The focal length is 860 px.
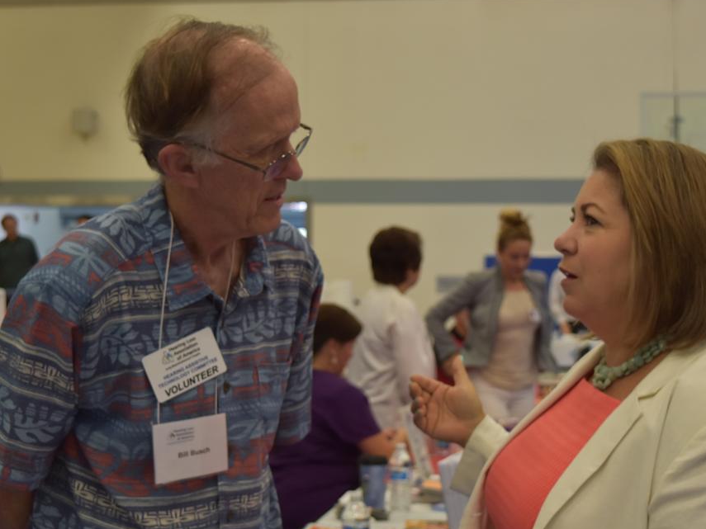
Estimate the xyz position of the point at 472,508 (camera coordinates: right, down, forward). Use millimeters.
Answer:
(217, 443, 1552)

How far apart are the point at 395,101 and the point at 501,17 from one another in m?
1.58

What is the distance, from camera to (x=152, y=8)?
34.5 ft

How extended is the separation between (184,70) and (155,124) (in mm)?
100

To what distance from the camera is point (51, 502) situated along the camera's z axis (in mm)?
1347

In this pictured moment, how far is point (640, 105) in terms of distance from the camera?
9.71m

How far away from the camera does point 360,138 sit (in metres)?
10.1

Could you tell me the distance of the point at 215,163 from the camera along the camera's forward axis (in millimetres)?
1299

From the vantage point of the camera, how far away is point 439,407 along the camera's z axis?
1726 millimetres

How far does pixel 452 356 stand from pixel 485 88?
5.55 meters

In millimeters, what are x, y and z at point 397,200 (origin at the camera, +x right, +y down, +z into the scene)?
(517, -744, 9960)

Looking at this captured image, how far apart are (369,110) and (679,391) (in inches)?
358

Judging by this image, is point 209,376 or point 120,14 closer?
point 209,376

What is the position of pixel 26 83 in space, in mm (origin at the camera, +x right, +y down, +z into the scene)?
(-3916, -2174, 10561)

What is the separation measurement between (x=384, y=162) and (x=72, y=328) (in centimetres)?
889

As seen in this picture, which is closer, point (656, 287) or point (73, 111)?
point (656, 287)

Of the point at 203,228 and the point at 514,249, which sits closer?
the point at 203,228

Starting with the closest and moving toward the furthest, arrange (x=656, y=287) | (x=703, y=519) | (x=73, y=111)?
(x=703, y=519) → (x=656, y=287) → (x=73, y=111)

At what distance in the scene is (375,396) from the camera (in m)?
4.35

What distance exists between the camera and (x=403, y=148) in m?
10.00

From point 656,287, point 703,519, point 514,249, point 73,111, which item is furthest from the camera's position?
point 73,111

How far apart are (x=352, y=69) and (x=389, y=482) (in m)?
7.52

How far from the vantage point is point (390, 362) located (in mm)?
4309
